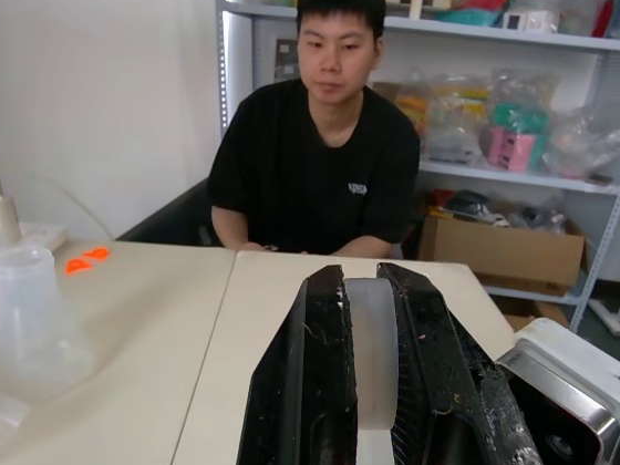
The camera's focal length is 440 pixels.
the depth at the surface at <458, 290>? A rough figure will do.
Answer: 68 cm
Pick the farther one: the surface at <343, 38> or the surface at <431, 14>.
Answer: the surface at <431, 14>
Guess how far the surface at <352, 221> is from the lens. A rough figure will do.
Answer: 104 cm
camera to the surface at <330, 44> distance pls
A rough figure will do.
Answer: 82 cm
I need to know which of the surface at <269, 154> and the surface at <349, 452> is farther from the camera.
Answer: the surface at <269, 154>
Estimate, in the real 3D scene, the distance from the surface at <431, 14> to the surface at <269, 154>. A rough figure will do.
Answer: 96 cm
